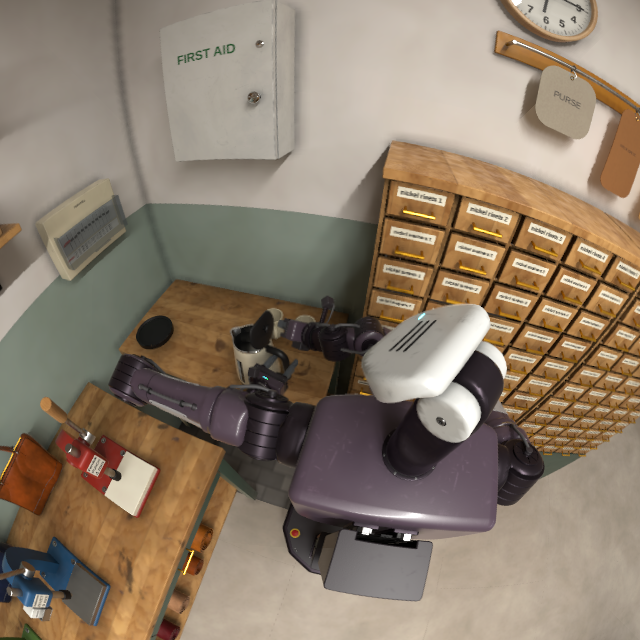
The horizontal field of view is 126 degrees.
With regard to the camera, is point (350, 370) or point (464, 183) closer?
point (464, 183)

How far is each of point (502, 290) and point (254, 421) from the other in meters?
0.611

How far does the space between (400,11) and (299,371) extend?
1.193m

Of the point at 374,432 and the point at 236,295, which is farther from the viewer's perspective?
the point at 236,295

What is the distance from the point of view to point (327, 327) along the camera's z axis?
64.3 centimetres

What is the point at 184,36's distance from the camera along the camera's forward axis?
45.2cm

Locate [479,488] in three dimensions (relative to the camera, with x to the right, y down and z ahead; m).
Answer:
(0.215, 0.227, 0.305)

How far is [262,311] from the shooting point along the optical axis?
1246mm

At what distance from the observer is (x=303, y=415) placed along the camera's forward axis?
42.5cm

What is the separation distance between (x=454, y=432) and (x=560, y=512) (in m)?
2.263

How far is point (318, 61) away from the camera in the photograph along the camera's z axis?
0.583 meters

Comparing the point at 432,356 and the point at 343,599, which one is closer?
the point at 432,356

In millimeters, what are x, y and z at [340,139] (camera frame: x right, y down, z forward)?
(61, -535, 748)

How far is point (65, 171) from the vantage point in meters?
0.630

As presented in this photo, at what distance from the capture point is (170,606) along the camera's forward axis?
0.704m

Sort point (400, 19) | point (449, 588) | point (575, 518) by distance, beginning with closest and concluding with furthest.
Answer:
point (400, 19) → point (449, 588) → point (575, 518)

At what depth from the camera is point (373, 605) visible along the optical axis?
100.0cm

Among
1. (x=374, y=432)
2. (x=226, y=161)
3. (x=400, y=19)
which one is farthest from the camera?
(x=226, y=161)

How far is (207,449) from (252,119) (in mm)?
977

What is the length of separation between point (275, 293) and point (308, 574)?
1497 mm

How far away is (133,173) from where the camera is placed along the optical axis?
950 millimetres

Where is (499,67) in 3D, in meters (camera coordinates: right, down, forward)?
(0.472, -0.663, 0.451)

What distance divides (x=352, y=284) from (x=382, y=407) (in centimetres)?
78.2
